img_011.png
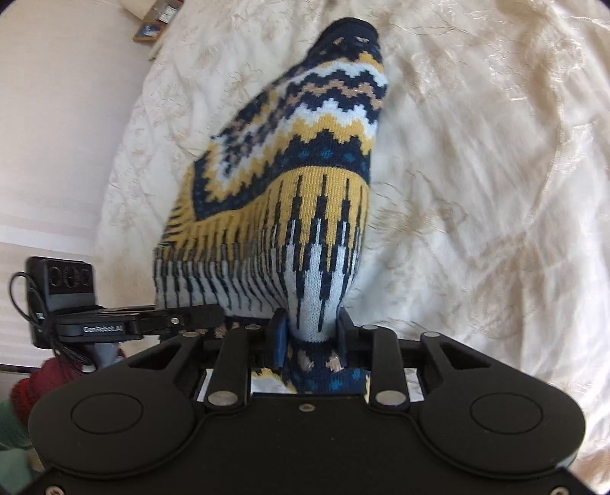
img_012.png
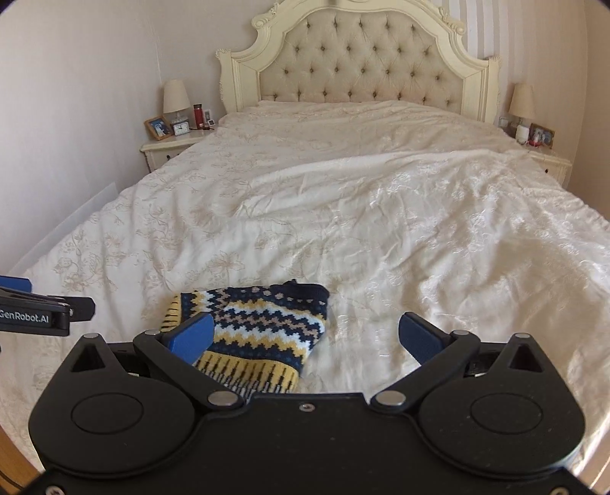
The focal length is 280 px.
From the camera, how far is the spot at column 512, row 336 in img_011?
I'd estimate 11.4 cm.
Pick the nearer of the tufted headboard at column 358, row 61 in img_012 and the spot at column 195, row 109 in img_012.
The tufted headboard at column 358, row 61 in img_012 is the nearer one.
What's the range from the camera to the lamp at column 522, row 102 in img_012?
Somewhere near 118.9 cm.
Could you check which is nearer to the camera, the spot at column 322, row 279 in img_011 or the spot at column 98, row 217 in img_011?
The spot at column 322, row 279 in img_011.
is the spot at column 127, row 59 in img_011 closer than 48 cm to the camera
No
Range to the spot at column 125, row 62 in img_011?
115.7 cm from the camera.
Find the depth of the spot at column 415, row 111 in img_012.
Roughly 126.4 cm.
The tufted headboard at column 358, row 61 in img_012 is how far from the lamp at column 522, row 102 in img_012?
About 105.7 cm, straight-line.
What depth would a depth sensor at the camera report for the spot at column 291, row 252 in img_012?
The depth is 51.7 cm.
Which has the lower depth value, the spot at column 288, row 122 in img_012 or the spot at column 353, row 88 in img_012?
The spot at column 288, row 122 in img_012, it seems.
